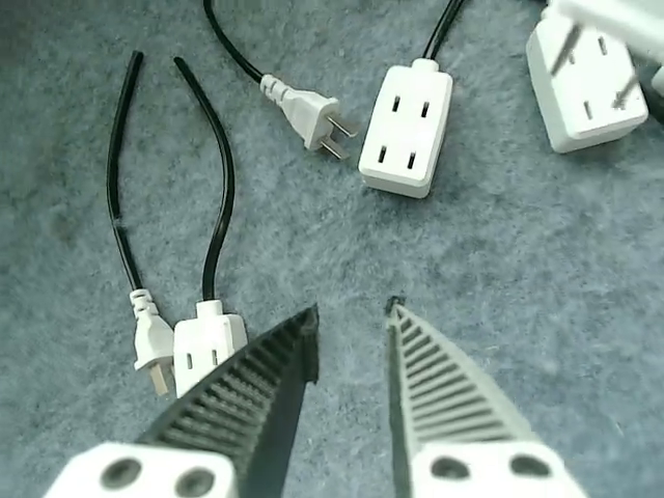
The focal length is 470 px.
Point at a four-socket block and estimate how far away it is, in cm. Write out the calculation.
Position in the image: (407, 127)
Endpoints: (390, 191), (425, 59)
Apparent size = sqrt((425 - 390)^2 + (191 - 59)^2) = 137 px
Physical size ≈ 5.7 cm
Distance = focal length * physical size / apparent size = 470 * 5.7 / 137 = 19.6 cm
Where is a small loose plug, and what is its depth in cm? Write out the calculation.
Position in the image: (151, 348)
Endpoints: (150, 293), (156, 391)
Apparent size = sqrt((156 - 150)^2 + (391 - 293)^2) = 98 px
Physical size ≈ 4.7 cm
Distance = focal length * physical size / apparent size = 470 * 4.7 / 98 = 22.5 cm
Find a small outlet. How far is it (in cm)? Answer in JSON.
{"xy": [209, 348], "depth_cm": 20.3}
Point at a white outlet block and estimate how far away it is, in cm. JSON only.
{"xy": [591, 99], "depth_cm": 17.2}
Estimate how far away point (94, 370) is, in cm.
23.8
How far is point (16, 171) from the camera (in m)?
0.26
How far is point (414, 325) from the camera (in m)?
0.12
